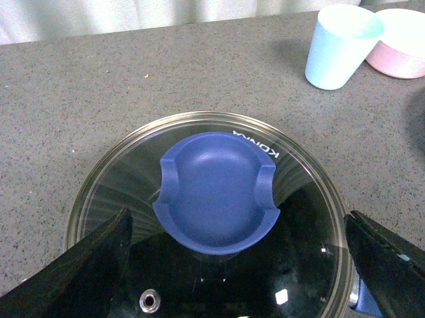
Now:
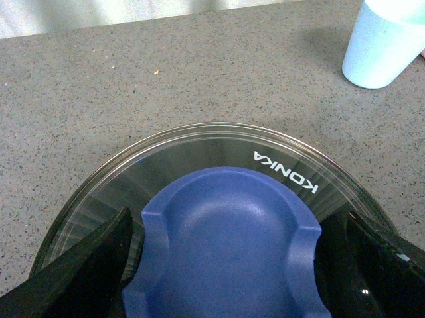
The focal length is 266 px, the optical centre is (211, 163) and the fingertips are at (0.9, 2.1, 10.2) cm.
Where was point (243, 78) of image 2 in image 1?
[222, 81]
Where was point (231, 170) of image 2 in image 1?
[215, 135]
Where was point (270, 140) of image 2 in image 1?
[245, 124]
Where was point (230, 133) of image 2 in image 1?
[213, 120]
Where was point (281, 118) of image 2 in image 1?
[255, 114]
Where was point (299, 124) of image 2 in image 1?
[270, 118]
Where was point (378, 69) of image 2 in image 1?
[332, 74]
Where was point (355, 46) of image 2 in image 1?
[314, 56]
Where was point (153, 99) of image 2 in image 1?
[145, 99]
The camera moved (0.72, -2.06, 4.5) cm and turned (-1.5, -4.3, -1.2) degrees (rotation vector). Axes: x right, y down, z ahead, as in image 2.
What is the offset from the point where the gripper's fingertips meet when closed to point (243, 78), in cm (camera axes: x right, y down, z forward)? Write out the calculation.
Same point in image 1: (222, 81)
Lens distortion: small
Without the rotation = (222, 81) rotated by (1.5, 4.3, 1.2) degrees = (244, 73)
Shift in y = 73 − 78 = -5 px, too small to triangulate
Estimated depth ≈ 30.8 cm
Right of the camera = (x − centre x) × depth / focal length = (243 − 211) × 30.8 / 266 = 3.7 cm
Down from the camera = (y − centre y) × depth / focal length = (78 − 163) × 30.8 / 266 = -9.8 cm
From the fingertips = (right, down, depth) − fingertips = (3.7, -9.8, 30.8) − (0.9, 2.1, 10.2) = (2.8, -11.9, 20.6) cm
Between the fingers? no
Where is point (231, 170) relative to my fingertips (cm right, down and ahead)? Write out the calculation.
Same point in image 1: (215, 135)
Lens distortion: small
Without the rotation = (215, 135) rotated by (1.5, 4.3, 1.2) degrees = (236, 128)
Shift in y = 128 − 170 = -42 px
Pixels from centre = 128 − 163 = -35 px
Depth = (focal length × move down − pixels from centre × move ahead) / shift = (266 × (-2.06) − (-35) × 4.5) / (-42) = (-547.96 − (-157.5)) / (-42) = -390.46 / (-42) = 9.3 cm
Right of the camera = (x − centre x) × depth / focal length = (231 − 211) × 9.3 / 266 = 0.7 cm
Down from the camera = (y − centre y) × depth / focal length = (170 − 163) × 9.3 / 266 = 0.2 cm
From the fingertips = (right, down, depth) − fingertips = (0.7, 0.2, 9.3) − (0.9, 2.1, 10.2) = (-0.2, -1.9, -0.9) cm
Between the fingers? no
